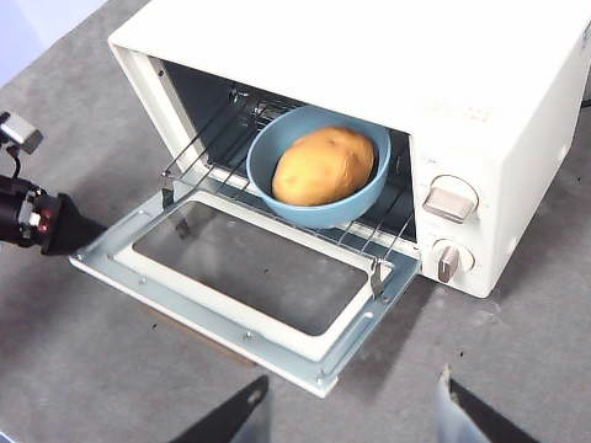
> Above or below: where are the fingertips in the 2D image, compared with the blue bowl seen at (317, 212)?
below
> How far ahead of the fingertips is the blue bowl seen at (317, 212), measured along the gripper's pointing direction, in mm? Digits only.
301
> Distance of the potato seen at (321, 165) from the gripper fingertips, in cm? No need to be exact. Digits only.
34
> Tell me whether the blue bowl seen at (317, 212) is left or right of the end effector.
left
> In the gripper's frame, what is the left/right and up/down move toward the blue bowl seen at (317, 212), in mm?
28 to the left and 31 down
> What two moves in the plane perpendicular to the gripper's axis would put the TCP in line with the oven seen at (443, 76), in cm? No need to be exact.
6 to the right and 7 up
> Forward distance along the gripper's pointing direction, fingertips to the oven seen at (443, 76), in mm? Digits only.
296
